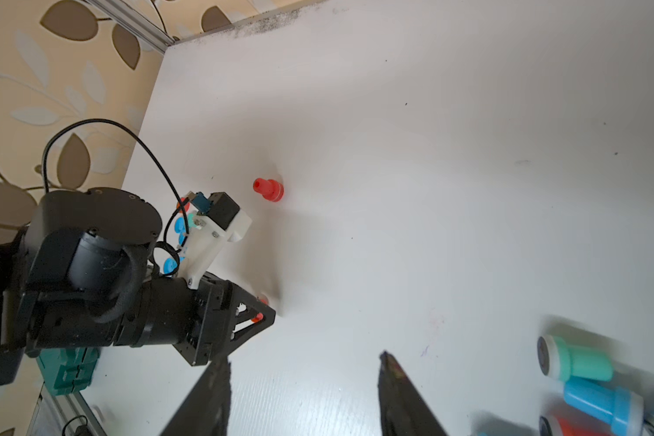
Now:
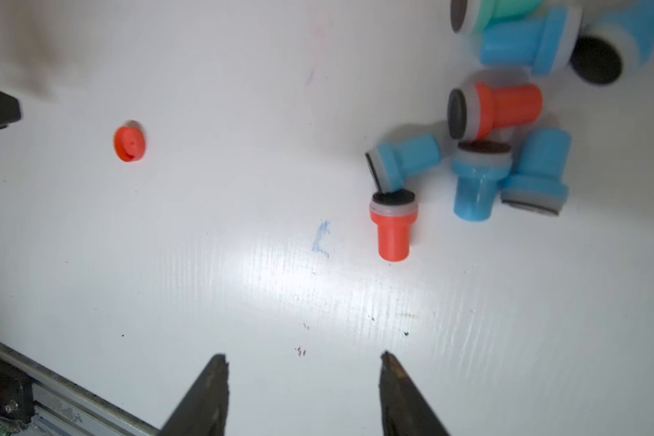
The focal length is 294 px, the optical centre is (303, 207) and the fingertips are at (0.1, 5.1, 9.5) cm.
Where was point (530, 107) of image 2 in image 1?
out of view
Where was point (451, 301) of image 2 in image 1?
out of view
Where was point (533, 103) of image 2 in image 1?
out of view
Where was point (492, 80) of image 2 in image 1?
[575, 420]
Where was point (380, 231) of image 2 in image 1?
out of view
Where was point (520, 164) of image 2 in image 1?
out of view
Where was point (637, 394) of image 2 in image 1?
out of view
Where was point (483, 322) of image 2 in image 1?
out of view
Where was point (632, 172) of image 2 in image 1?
out of view
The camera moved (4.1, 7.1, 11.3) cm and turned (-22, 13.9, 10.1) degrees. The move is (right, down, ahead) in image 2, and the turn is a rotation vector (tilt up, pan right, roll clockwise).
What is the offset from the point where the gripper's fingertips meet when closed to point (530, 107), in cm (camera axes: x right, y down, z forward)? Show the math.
Same point in image 1: out of view, so can't triangulate
Depth ≈ 13.6 cm
Right of the camera ≈ 10.5 cm
Down from the camera ≈ -4.3 cm
Offset = (right, down, depth) − fingertips = (10.5, -4.3, 13.6) − (0.1, 5.1, 9.5) = (10.4, -9.4, 4.1) cm
Between the fingers? no
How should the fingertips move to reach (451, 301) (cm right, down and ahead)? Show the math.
Same point in image 1: out of view, so can't triangulate
Depth ≈ 18.1 cm
Right of the camera ≈ 9.1 cm
Down from the camera ≈ 5.4 cm
Offset = (right, down, depth) − fingertips = (9.1, 5.4, 18.1) − (0.1, 5.1, 9.5) = (9.0, 0.3, 8.6) cm
Between the fingers? no
